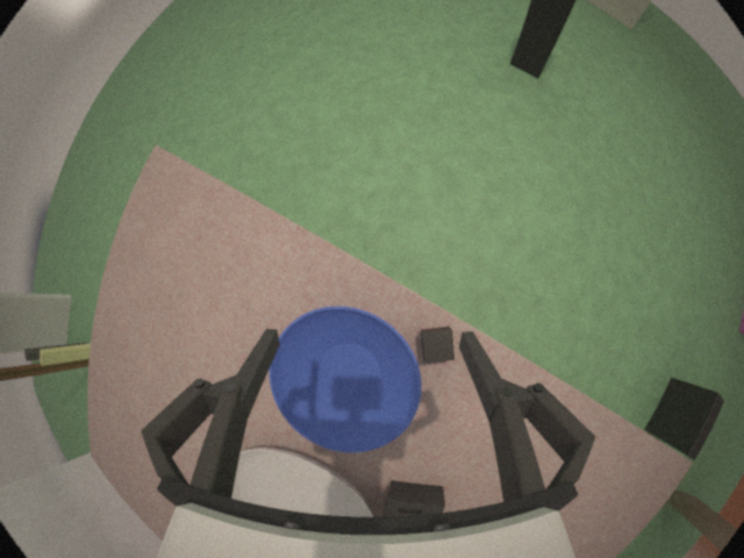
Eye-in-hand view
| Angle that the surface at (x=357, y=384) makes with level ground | 0 degrees |
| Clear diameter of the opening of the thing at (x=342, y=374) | 151 mm |
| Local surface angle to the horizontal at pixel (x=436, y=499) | 89 degrees |
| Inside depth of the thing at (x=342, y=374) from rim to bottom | 40 mm |
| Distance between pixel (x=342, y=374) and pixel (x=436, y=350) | 110 mm |
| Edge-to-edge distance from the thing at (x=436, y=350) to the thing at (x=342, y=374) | 10 mm |
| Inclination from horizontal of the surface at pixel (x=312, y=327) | 46 degrees |
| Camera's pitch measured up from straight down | 9 degrees |
